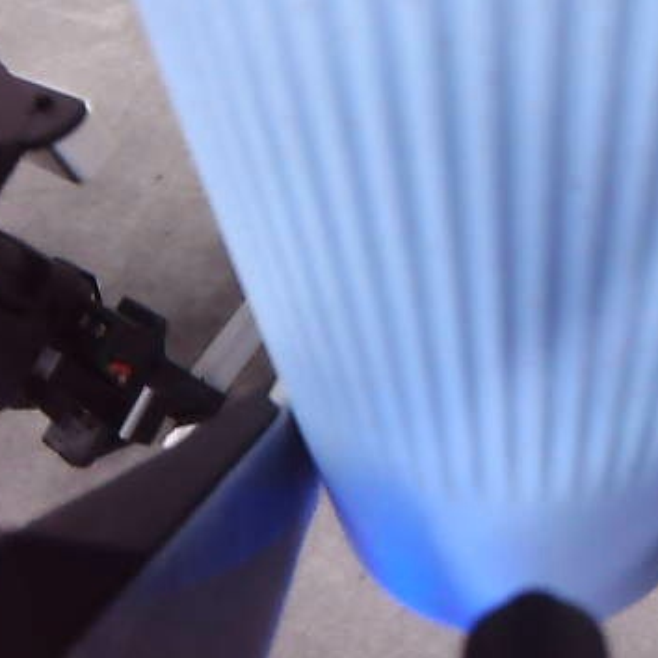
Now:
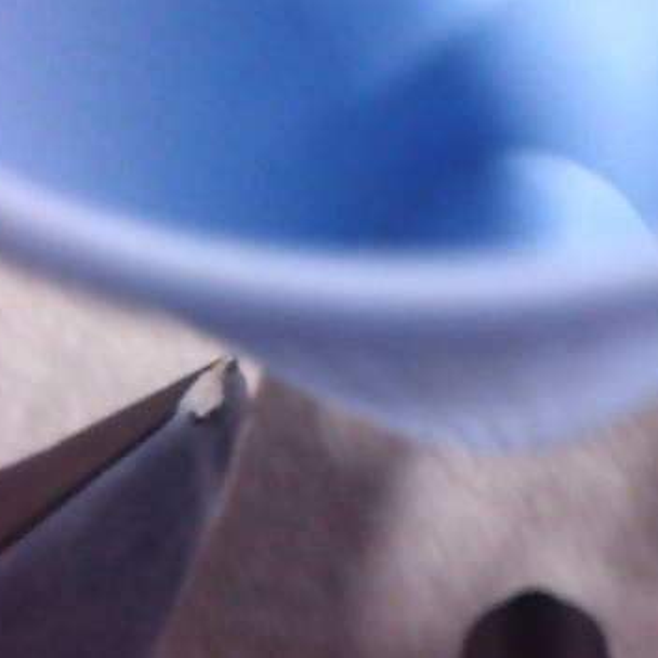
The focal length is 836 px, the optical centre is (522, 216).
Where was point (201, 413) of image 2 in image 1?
on the gripper
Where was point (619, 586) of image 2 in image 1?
out of view
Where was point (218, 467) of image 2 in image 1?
on the gripper
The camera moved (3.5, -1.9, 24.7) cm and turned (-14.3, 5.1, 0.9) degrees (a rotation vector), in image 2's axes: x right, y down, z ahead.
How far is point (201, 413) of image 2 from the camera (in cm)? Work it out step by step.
Same point in image 1: it moves with the camera, so can't triangulate
Estimated depth ~ 10.7 cm
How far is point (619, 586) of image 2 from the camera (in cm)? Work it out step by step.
Same point in image 1: out of view, so can't triangulate
Estimated depth ~ 12.3 cm
